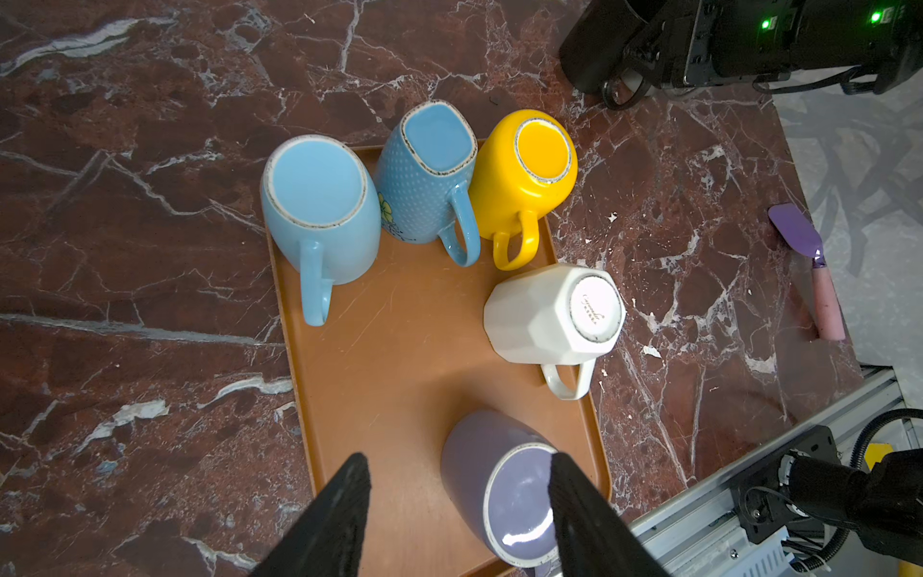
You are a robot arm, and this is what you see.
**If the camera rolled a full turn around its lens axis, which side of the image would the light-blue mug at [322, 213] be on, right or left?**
left

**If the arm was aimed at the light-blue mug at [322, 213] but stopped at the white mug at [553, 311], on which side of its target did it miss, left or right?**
right

